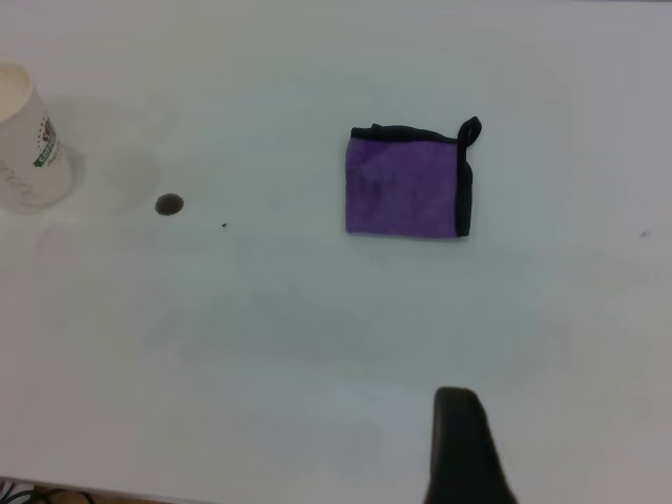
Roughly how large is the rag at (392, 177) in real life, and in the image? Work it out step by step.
Physical size ≈ 11.6 cm
Opposite edges: (345, 177), (471, 177)
Size in pixels = 471 - 345 = 126 px
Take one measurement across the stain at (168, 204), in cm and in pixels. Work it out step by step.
Physical size ≈ 2.7 cm
Opposite edges: (155, 204), (184, 204)
Size in pixels = 184 - 155 = 29 px
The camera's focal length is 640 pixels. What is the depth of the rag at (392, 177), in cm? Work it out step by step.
Distance from the camera = focal length · physical size / size in pixels = 640 · 11.6 / 126 = 58.9 cm
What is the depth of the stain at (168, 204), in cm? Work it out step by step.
Distance from the camera = focal length · physical size / size in pixels = 640 · 2.7 / 29 = 59.6 cm
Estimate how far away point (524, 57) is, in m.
0.672
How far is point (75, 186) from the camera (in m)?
0.626
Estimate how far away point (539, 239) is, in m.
0.553
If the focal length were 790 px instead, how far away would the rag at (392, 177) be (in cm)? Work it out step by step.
Distance from the camera = focal length · physical size / size in pixels = 790 · 11.6 / 126 = 72.7 cm
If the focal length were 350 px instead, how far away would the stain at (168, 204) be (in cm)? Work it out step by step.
Distance from the camera = focal length · physical size / size in pixels = 350 · 2.7 / 29 = 32.6 cm
